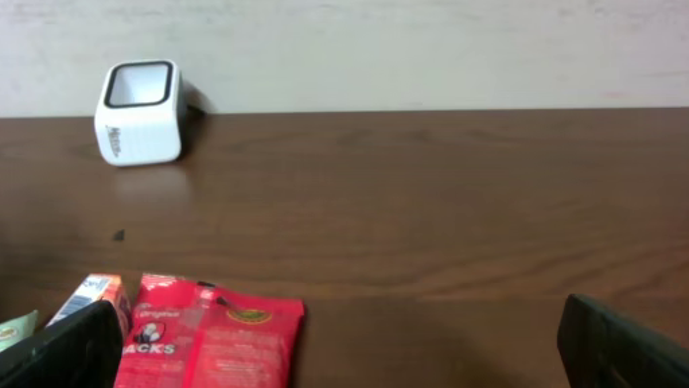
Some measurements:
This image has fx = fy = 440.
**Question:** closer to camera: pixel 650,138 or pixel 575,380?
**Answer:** Pixel 575,380

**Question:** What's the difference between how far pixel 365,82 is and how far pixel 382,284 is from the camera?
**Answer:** 25.4 centimeters

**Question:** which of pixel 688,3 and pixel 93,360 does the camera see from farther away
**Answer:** Pixel 688,3

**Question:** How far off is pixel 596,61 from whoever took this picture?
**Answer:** 57.5 centimeters

